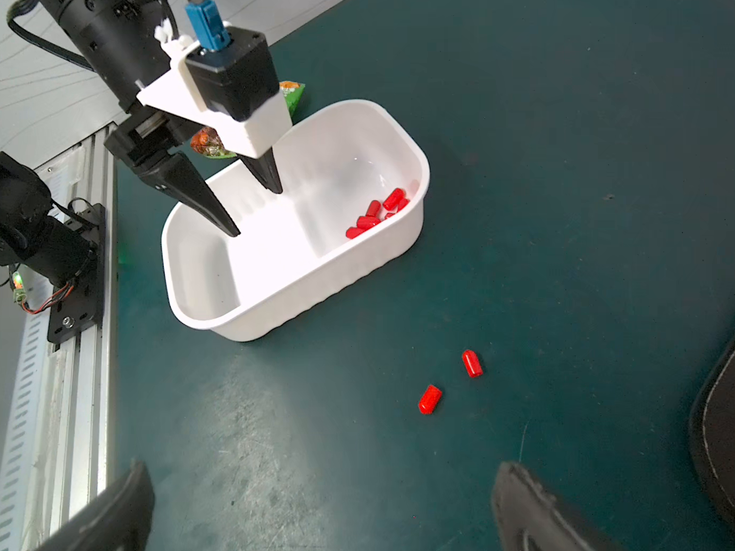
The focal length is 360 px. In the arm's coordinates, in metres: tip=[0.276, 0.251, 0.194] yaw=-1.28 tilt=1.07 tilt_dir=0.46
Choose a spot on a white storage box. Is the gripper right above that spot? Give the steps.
White storage box: at (242, 283)
Where the gripper would land: (392, 520)
Offset right in the image ~ -0.139 m
Offset up in the image ~ 0.203 m
Image right, in the arm's axes = (cos(yaw), sin(yaw)) = (cos(-1.28), sin(-1.28)) = (0.287, -0.958)
Image up, in the arm's axes = (-sin(yaw), cos(yaw)) = (0.958, 0.287)
Move = offset right * image right + offset up * image up = -0.139 * (0.287, -0.958) + 0.203 * (0.958, 0.287) = (0.155, 0.191) m
New position = tip + move = (0.276, 0.251) + (0.155, 0.191) = (0.431, 0.442) m
Distance to move = sqrt(0.155**2 + 0.191**2) = 0.246 m
Lined up (within 0.02 m)? 0.246 >= 0.02, so no
